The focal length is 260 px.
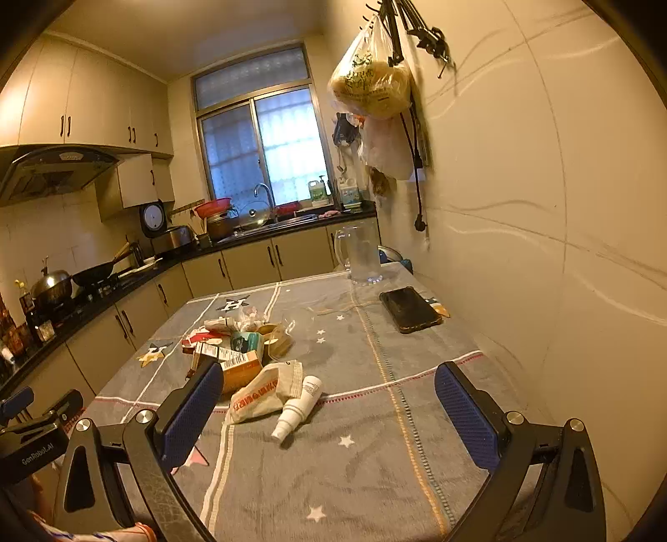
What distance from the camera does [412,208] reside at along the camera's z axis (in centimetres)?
88.6

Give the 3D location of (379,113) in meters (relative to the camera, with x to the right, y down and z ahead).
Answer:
(0.151, -0.510, 0.613)

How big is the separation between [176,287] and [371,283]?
1494 millimetres

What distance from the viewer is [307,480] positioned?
19.5 cm

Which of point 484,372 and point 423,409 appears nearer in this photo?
point 423,409

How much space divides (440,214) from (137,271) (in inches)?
68.64

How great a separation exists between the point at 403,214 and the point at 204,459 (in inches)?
41.95

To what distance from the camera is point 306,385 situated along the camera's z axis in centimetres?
29.7

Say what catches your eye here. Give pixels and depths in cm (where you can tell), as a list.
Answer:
- black phone (409, 309): 46.5 cm
- wall (542, 250): 28.9 cm
- clear pitcher (363, 254)
- bottle (298, 413): 26.3 cm

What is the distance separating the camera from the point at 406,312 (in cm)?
45.7

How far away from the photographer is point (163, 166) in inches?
70.34

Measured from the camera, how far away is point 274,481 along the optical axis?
19.6 cm

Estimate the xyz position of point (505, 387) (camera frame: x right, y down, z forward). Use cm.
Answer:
(21.9, 12.4, 24.4)

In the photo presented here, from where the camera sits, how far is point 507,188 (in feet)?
1.117

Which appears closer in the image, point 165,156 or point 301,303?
point 301,303

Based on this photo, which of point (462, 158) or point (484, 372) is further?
point (462, 158)

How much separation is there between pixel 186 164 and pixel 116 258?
4.118 ft

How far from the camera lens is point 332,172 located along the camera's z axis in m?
2.018
